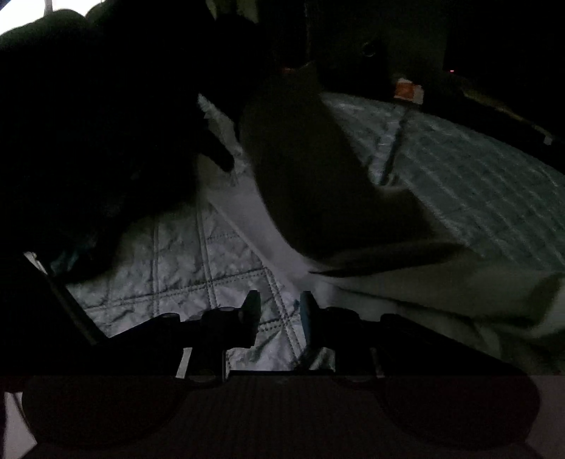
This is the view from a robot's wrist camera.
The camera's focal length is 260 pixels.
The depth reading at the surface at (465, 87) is seventy-five centimetres.
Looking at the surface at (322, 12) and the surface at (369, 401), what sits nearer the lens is the surface at (369, 401).
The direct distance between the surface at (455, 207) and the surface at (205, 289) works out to thirty-one centimetres.
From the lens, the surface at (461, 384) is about five centimetres away.
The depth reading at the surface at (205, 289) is twenty-three centimetres.
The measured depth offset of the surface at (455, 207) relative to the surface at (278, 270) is five centimetres.
